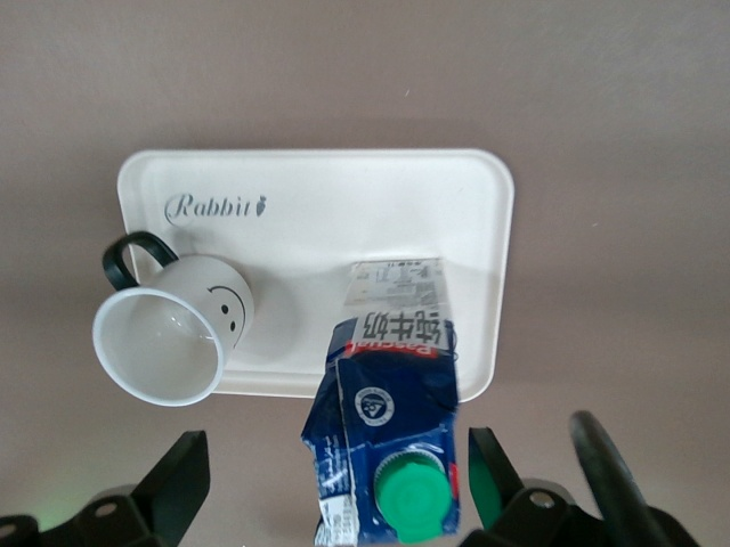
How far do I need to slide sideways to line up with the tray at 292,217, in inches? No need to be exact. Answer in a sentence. Measured sideways from the fingers, the position of the tray at 292,217 is 2 in to the left.
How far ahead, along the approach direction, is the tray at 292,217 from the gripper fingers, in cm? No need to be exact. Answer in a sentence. The forward offset of the tray at 292,217 from the gripper's fingertips along the approach axis is 20 cm.
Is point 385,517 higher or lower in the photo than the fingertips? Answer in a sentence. In the photo, point 385,517 appears lower than the fingertips.
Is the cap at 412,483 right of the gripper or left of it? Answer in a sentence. In the photo, the cap at 412,483 is found to the right of the gripper.
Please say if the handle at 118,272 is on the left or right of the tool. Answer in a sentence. To reach the handle at 118,272, the hand has to go left.
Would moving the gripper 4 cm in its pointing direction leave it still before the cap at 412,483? No.
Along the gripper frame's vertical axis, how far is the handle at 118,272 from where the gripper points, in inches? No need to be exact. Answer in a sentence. For the arm to point straight at the handle at 118,272, its up/down shift in gripper coordinates is 2 in up.
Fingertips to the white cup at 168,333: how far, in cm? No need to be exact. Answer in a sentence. The separation between the fingertips and the white cup at 168,333 measures 25 cm.
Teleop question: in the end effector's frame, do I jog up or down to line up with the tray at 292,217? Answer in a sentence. For pointing at the tray at 292,217, the required vertical shift in the gripper frame is up.
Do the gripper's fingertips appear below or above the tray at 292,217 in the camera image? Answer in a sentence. The gripper's fingertips appear below the tray at 292,217 in the camera image.
